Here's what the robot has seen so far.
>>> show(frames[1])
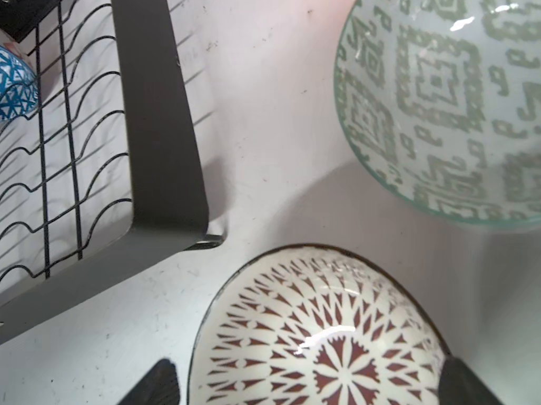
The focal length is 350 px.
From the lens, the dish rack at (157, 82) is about 9 in away.
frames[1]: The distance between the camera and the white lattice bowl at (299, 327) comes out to 7 in.
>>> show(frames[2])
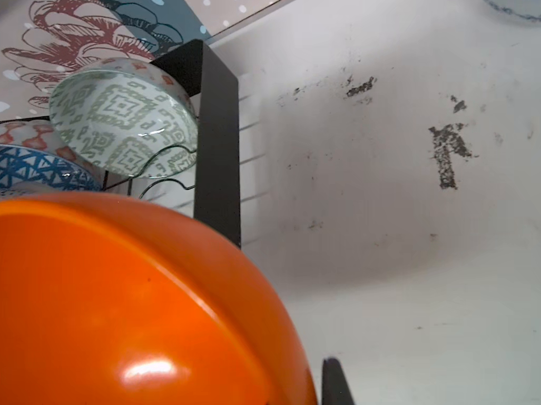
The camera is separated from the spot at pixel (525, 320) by 7 in.
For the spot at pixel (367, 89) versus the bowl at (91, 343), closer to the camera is the bowl at (91, 343).
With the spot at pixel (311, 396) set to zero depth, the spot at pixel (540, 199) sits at 5 in.
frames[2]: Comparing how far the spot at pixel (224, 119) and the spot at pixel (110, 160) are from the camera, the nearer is the spot at pixel (224, 119).
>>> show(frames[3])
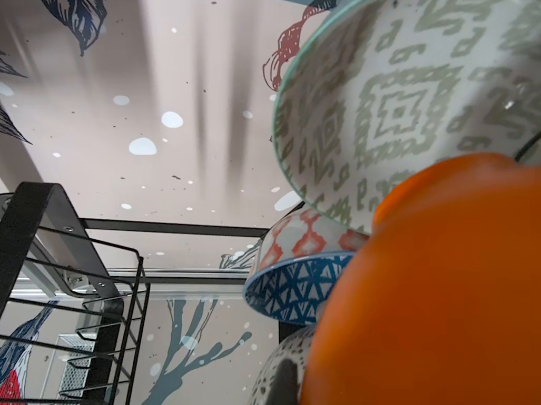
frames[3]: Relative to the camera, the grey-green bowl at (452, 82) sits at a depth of 6 in.
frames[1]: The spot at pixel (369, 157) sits 5 in from the camera.
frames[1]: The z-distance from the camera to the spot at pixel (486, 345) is 6 in.
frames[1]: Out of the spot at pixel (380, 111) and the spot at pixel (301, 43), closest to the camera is the spot at pixel (380, 111).
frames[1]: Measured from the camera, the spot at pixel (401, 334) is 6 in away.
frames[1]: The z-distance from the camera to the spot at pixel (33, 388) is 13 in.
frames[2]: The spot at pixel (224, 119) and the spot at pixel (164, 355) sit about 8 in from each other.
